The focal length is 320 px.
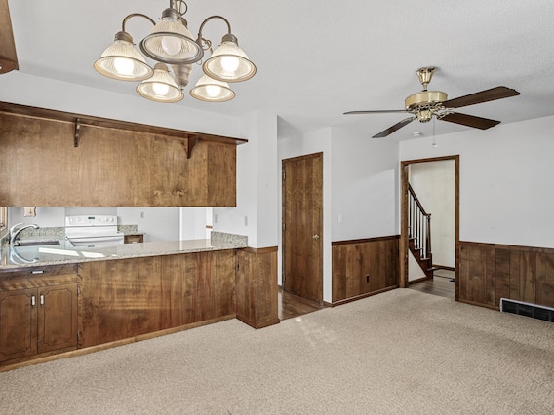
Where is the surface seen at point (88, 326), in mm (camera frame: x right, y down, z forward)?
(-1721, 1087, 2868)

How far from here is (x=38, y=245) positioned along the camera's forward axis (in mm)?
3744

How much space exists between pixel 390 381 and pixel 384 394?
191 mm

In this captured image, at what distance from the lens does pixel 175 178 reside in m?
3.44

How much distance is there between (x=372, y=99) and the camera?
3297mm

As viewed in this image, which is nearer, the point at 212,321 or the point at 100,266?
the point at 100,266

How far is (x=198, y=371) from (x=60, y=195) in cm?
193

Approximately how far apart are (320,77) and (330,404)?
2.49 metres

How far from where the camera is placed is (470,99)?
242 cm

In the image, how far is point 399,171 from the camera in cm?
549

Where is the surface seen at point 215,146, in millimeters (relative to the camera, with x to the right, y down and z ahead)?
(-728, -712, 3735)

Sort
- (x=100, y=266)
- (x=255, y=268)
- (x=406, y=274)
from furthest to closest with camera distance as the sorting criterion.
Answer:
(x=406, y=274)
(x=255, y=268)
(x=100, y=266)

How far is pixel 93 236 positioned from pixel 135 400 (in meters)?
2.59

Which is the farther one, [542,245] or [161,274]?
[542,245]

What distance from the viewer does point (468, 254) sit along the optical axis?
468 centimetres

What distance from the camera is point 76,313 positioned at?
110 inches

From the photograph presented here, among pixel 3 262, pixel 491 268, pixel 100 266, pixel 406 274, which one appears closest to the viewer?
pixel 3 262

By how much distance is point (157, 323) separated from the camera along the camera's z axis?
327 centimetres

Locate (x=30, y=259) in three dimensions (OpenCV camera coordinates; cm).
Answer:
(-208, 44, 264)

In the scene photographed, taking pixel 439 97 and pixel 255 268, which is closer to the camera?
pixel 439 97

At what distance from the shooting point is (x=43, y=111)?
2579 millimetres

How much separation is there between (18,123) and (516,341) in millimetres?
5008

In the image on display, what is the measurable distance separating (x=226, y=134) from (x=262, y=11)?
2127mm
